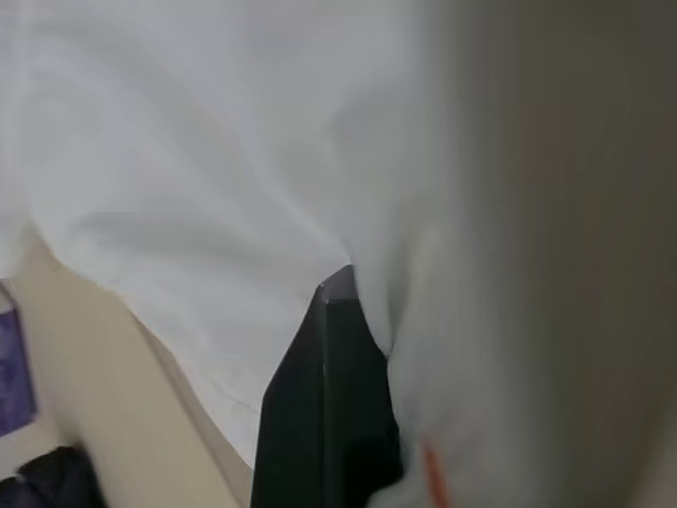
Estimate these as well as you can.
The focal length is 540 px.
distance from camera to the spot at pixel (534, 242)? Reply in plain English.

The distance from the camera to the spot at pixel (534, 242) is 9.3 cm.

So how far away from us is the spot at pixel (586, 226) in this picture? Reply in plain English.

As far as I can tell, the spot at pixel (586, 226) is 9.1 cm from the camera.

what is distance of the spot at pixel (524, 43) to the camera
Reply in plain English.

Seen from the camera, the spot at pixel (524, 43) lies at a depth of 9.0 cm.

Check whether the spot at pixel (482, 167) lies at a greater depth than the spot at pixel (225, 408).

no

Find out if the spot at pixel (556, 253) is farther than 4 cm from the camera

yes

